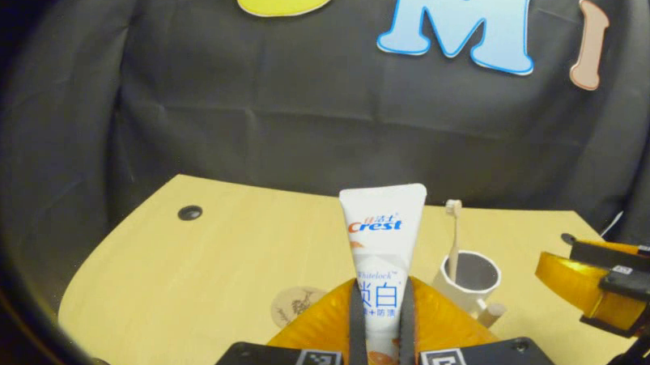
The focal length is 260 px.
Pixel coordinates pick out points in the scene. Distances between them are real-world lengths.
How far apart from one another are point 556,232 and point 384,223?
0.74m

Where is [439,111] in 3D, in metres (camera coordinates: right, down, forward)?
(0.297, -0.214, 0.609)

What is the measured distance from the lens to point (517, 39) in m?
0.45

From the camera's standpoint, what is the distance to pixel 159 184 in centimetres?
92.3

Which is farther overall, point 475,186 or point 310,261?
point 475,186

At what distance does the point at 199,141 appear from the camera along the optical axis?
2.594ft

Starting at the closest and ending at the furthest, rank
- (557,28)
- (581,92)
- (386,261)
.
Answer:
1. (386,261)
2. (557,28)
3. (581,92)

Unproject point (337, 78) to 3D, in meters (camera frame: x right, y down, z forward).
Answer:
(0.022, -0.307, 0.626)

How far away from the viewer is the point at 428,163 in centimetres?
68.3

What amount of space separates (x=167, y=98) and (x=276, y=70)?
1.441 feet

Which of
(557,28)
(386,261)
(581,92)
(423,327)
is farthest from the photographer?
(581,92)

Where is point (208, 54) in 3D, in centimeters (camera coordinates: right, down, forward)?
(-38.7, -43.0, 65.7)

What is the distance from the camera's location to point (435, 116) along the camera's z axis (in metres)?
0.62

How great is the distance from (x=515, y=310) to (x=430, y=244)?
0.25 meters

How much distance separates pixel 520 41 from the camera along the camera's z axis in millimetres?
447

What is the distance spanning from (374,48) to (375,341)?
67.4 cm

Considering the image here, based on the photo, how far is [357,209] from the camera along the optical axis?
12.9 cm

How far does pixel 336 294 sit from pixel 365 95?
0.61 meters

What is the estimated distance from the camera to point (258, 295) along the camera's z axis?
1.273 feet

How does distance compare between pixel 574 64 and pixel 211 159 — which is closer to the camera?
pixel 574 64

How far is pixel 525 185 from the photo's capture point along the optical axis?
2.126 ft

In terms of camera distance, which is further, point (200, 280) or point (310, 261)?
point (310, 261)

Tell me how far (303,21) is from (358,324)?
2.418 feet
